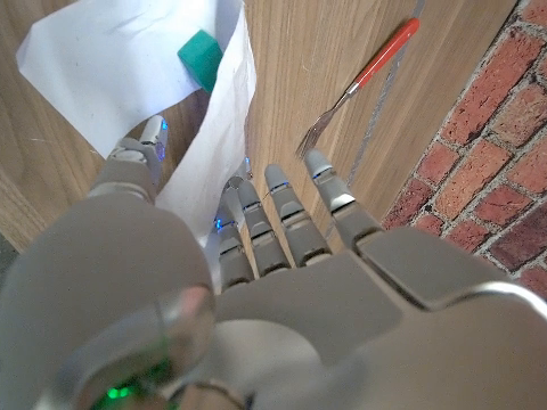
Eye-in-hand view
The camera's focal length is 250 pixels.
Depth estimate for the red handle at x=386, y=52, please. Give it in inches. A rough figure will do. 13 in
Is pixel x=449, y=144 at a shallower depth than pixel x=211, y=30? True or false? false
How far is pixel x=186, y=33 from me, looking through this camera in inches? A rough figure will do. 7 in
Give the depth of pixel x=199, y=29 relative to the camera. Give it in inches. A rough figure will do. 7 in
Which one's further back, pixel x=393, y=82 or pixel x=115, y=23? pixel x=393, y=82
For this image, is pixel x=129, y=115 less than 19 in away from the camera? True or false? true
